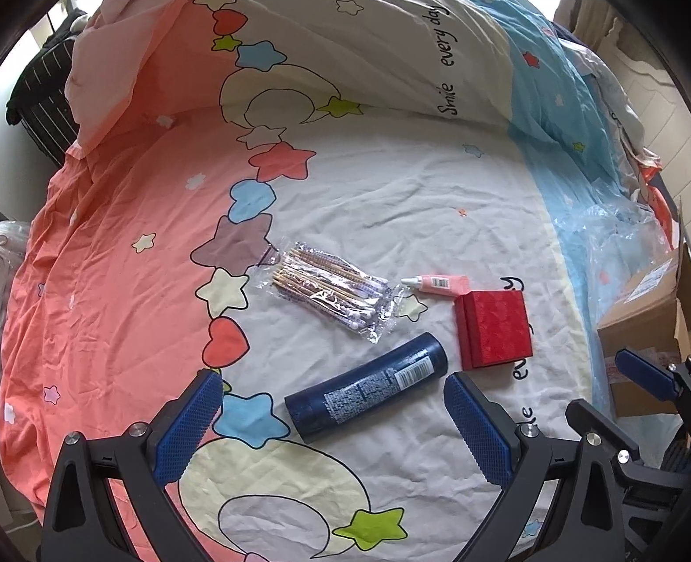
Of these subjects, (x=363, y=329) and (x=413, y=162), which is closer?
(x=363, y=329)

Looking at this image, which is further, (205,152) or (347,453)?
(205,152)

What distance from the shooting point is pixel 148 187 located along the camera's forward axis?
288 mm

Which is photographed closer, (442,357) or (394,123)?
(442,357)

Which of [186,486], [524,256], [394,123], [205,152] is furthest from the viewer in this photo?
[394,123]

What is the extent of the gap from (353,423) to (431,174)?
301mm

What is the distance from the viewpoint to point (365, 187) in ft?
0.998

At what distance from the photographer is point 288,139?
0.333 metres

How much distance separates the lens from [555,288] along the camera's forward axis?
274 millimetres

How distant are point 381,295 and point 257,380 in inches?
5.29

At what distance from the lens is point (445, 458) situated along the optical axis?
20.1 centimetres

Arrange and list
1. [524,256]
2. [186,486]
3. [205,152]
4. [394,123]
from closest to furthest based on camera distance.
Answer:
[186,486]
[524,256]
[205,152]
[394,123]

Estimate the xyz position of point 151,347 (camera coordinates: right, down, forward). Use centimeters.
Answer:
(-19.7, 6.5, 21.9)

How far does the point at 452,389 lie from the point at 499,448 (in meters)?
0.041

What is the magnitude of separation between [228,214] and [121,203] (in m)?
0.184

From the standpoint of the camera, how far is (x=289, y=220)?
0.924ft

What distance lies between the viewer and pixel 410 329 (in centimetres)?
24.5

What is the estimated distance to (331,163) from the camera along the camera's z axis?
1.037ft

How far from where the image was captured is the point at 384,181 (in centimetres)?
30.9

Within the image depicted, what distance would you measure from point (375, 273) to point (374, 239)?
0.125 ft

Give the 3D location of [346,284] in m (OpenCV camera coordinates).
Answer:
(0.001, 0.004, 0.243)

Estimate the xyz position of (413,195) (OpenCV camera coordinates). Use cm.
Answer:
(8.1, -10.2, 30.4)

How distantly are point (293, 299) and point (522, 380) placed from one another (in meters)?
0.254
